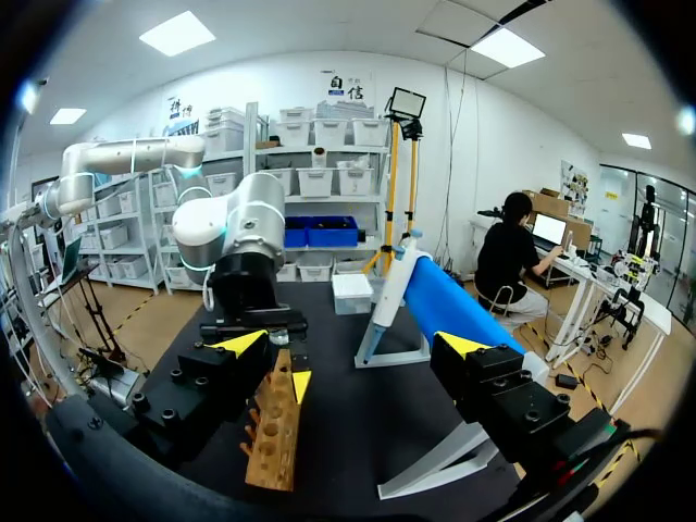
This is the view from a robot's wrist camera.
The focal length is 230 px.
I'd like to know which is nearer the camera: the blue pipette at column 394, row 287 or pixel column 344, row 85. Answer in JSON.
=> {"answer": "blue pipette at column 394, row 287"}
